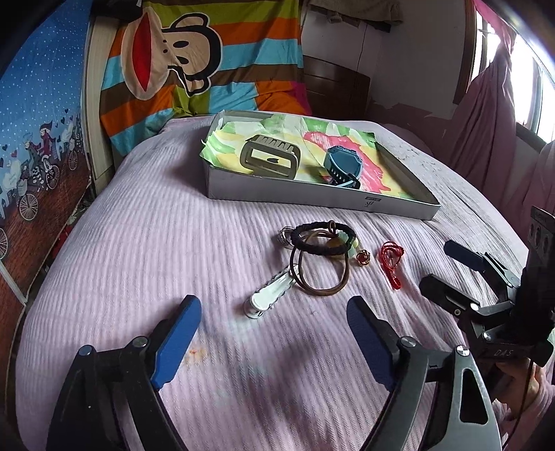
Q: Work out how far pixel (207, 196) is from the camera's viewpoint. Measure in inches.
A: Maybe 7.8 inches.
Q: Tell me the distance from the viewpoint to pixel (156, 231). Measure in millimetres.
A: 132 millimetres.
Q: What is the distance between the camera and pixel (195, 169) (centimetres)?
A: Pixel (195, 169) sits about 21.9 centimetres away.
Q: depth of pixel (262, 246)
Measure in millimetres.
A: Close to 163 millimetres.
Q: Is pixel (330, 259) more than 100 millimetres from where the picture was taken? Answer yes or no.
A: Yes
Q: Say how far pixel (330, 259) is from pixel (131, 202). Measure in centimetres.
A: About 17.2 centimetres.
